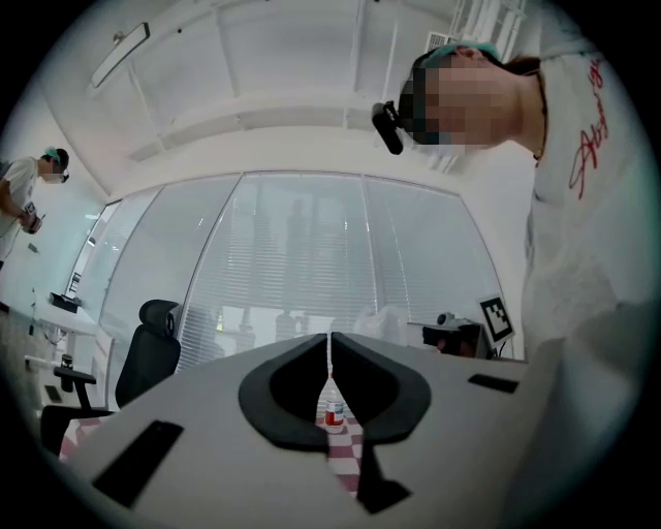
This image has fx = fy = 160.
Which object, pixel <444, 213> or pixel <273, 145>, has more distance to the camera? Reply in plain English.
Of the two, pixel <444, 213> and pixel <273, 145>, the farther is pixel <273, 145>.
From the camera's point of view, how much farther is pixel <237, 145> than pixel <367, 240>? Roughly is fine. Reply in plain English.
With pixel <367, 240> set to zero depth, pixel <237, 145> sits at 51 centimeters.
Estimate, in the real 3D scene, the distance from pixel <288, 203> to pixel <237, 145>. Roughly is fine. Reply in plain English.
The distance separating pixel <288, 203> and pixel <237, 145> is roughly 138 centimeters.
What is the distance between pixel <273, 145> and pixel <367, 240>, measured point to point? Roughly is fine. Reply in plain English.
A straight line from pixel <273, 145> to pixel <367, 240> would be 156 centimeters long.
So how far away from us is pixel <280, 191> in this picture? Roughly is fine. Reply in plain English.
The z-distance from the camera to pixel <280, 191> is 114 centimeters.
How far from the camera would you say pixel <288, 203> is? Roughly is fine. Reply in plain English.
Pixel <288, 203> sits 108 centimeters from the camera.
If I'm looking through this camera, how far away is pixel <230, 324>? Roughly is fine. Reply in plain English.
Measured from the camera, pixel <230, 324> is 70 centimeters away.
